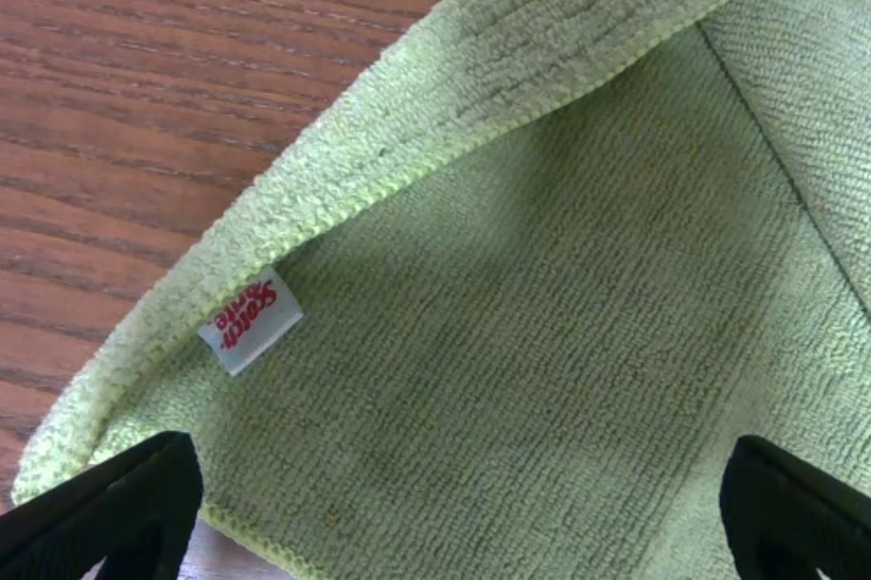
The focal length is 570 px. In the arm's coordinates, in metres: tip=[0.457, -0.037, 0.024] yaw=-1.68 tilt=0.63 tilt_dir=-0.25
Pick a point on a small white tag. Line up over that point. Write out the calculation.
Small white tag: at (263, 313)
Spot straight below the gripper: (438, 441)
Error right in the picture ≈ -0.039 m
Error up in the picture ≈ 0.028 m
Picture right, in the arm's axes = (cos(yaw), sin(yaw)) = (cos(-1.68), sin(-1.68)) = (-0.109, -0.994)
Picture up, in the arm's axes = (-sin(yaw), cos(yaw)) = (0.994, -0.109)
Move = error right × picture right + error up × picture up = -0.039 × (-0.109, -0.994) + 0.028 × (0.994, -0.109) = (0.032, 0.036) m
New position = tip + move = (0.457, -0.037) + (0.032, 0.036) = (0.489, -0.001) m
Distance to move = √(0.032² + 0.036²) = 0.048 m
Lined up to begin with (within 0.02 m)? 0.048 ≥ 0.02, so no
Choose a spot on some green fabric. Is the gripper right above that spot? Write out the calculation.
Green fabric: at (688, 264)
Spot straight below the gripper: (438, 441)
Error right in the picture ≈ 0.060 m
Error up in the picture ≈ 0.042 m
Picture right, in the arm's axes = (cos(yaw), sin(yaw)) = (cos(-1.68), sin(-1.68)) = (-0.109, -0.994)
Picture up, in the arm's axes = (-sin(yaw), cos(yaw)) = (0.994, -0.109)
Move = error right × picture right + error up × picture up = 0.060 × (-0.109, -0.994) + 0.042 × (0.994, -0.109) = (0.035, -0.064) m
New position = tip + move = (0.457, -0.037) + (0.035, -0.064) = (0.492, -0.101) m
Distance to move = √(0.035² + (-0.064)²) = 0.073 m
Lined up (within 0.02 m)? 0.073 ≥ 0.02, so no
